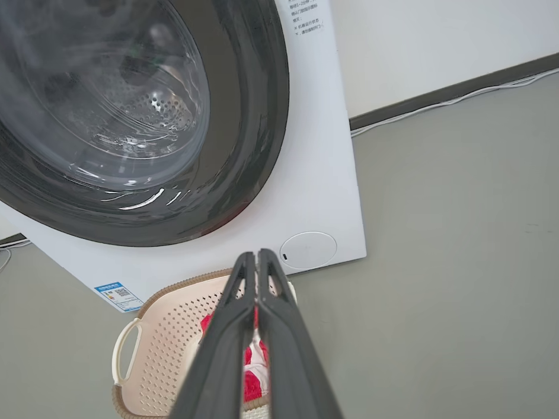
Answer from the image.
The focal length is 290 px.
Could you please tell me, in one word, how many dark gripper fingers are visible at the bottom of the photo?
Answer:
Two
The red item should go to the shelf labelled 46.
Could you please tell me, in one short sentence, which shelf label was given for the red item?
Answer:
The red item should go to the shelf labelled 46.
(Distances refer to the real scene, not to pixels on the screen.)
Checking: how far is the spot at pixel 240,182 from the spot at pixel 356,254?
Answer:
324 millimeters
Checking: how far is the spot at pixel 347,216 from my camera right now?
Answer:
581 millimeters
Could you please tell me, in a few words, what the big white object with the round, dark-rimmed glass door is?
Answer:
A front-loading washing machine
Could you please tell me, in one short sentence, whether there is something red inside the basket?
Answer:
Yes, there is something red inside the basket.
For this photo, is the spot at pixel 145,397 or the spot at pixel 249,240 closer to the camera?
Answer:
The spot at pixel 145,397
